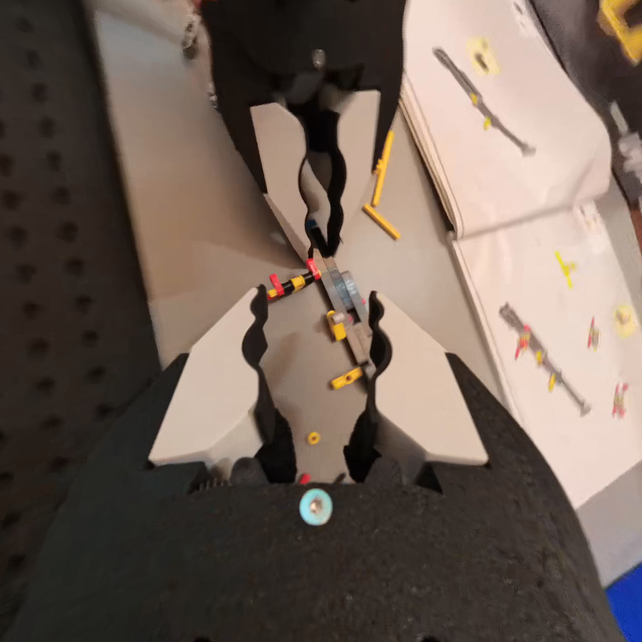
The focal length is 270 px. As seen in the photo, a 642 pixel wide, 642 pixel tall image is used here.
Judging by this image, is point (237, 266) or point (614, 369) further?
point (614, 369)

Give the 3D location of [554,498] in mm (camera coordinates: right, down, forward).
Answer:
(47, 36, 54)

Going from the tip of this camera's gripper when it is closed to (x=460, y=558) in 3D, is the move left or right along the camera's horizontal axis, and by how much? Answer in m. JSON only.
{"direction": "right", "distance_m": 0.023}

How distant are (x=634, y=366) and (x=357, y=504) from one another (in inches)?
15.49

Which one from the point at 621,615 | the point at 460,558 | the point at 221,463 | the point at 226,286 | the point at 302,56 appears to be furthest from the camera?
the point at 621,615

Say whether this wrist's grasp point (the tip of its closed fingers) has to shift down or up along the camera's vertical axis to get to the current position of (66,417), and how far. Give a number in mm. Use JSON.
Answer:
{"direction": "down", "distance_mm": 68}

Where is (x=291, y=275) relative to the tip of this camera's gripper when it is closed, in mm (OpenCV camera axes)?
(-22, -20, 54)

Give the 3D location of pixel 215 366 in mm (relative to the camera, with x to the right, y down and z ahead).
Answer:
(-34, 15, 86)

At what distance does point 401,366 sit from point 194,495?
0.06 metres

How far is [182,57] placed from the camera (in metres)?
0.20

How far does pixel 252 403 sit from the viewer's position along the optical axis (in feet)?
0.24

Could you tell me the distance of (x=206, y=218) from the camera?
19.5 centimetres

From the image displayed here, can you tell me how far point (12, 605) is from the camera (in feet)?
0.44

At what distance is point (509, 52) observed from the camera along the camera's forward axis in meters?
0.28

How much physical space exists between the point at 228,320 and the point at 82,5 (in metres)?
0.26

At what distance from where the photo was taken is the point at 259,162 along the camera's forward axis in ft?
0.47

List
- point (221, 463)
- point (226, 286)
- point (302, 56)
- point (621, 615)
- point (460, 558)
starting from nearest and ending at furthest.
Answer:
point (460, 558), point (221, 463), point (302, 56), point (226, 286), point (621, 615)

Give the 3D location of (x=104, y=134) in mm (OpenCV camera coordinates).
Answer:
(-140, -121, 175)

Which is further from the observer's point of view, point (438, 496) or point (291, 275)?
point (291, 275)

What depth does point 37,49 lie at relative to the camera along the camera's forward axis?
0.16 meters

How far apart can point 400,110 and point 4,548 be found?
0.40 m

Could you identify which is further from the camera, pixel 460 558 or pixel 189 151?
pixel 189 151

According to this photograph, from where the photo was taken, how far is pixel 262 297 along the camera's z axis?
5.00 inches

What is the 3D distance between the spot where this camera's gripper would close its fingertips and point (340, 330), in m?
0.06

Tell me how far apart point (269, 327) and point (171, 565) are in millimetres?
160

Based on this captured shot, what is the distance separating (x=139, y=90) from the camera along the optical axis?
0.19 metres

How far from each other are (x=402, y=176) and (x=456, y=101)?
99mm
